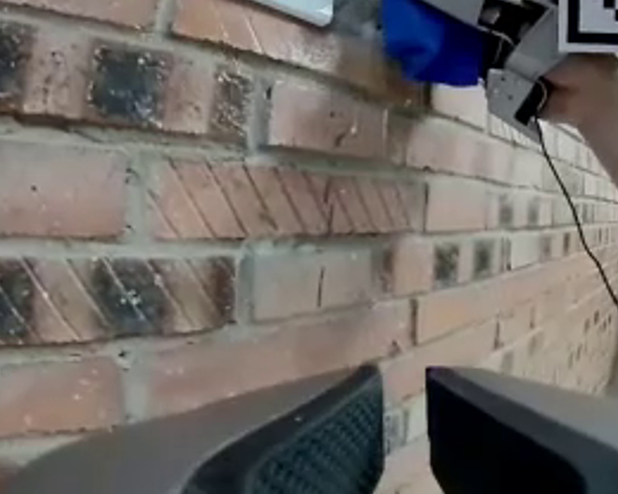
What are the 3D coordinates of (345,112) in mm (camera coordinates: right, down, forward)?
(27, -107, 272)

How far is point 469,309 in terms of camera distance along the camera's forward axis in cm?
41.0

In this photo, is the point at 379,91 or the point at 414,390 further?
the point at 414,390

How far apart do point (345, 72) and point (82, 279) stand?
23.3cm

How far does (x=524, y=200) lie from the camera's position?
18.19 inches

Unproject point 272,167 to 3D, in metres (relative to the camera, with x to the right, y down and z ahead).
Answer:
(-0.026, -0.055, 0.247)

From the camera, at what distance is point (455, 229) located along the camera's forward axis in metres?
0.372

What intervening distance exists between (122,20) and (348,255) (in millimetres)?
229

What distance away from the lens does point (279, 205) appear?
0.255m

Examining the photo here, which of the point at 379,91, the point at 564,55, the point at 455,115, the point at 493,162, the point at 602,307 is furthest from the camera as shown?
the point at 602,307

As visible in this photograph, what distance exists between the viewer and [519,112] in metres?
0.256

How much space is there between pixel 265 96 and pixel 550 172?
20.40 inches

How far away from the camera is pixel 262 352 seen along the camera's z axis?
0.873 ft

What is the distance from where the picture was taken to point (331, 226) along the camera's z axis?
28.2 cm

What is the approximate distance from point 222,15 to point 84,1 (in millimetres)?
85

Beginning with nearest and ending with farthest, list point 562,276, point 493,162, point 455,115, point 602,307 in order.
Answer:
point 455,115 → point 493,162 → point 562,276 → point 602,307

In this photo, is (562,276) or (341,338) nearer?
(341,338)

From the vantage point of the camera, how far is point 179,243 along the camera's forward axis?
22.4cm

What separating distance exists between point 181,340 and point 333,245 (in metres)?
0.130

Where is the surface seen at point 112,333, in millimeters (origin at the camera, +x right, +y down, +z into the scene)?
(-117, 53, 211)

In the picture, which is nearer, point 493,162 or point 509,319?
point 493,162

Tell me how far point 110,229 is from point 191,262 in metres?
0.052

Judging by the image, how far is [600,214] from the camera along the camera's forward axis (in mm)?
737
